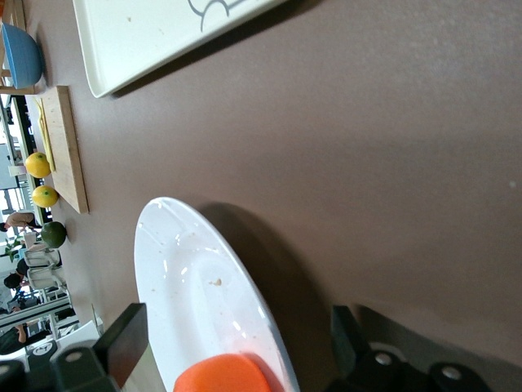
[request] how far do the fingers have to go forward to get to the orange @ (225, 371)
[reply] Close to 0.019 m.
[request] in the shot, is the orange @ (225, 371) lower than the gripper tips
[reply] Yes.
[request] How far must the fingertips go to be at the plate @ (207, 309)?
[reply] That's about 0.105 m.
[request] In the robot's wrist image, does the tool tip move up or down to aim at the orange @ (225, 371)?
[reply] Down, in the camera frame.
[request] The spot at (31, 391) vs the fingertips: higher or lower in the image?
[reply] In the image, the spot at (31, 391) appears lower than the fingertips.
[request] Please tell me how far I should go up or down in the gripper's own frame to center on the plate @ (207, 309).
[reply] Move 0.043 m down.
